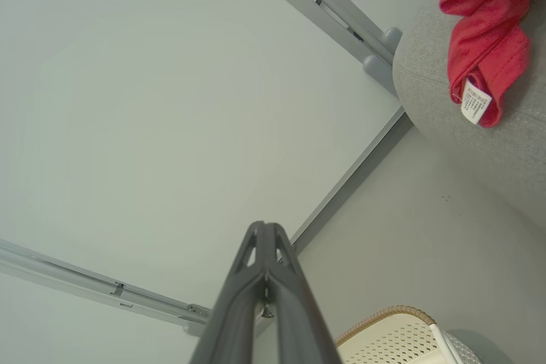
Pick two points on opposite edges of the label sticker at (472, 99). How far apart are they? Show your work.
Physical span: about 2.3 cm
Edge pixels: (463, 114), (479, 89)
Span in the image = sqrt((479 - 463)^2 + (114 - 89)^2) = 30 px
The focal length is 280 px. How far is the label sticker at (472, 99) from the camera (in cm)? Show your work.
Distance = focal length * physical span / span in the image = 280 * 2.3 / 30 = 21.5 cm
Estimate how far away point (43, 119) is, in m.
0.681
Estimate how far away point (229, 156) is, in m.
0.765
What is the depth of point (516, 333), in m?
0.394
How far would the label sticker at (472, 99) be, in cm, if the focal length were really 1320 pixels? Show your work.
Distance = focal length * physical span / span in the image = 1320 * 2.3 / 30 = 101.2 cm
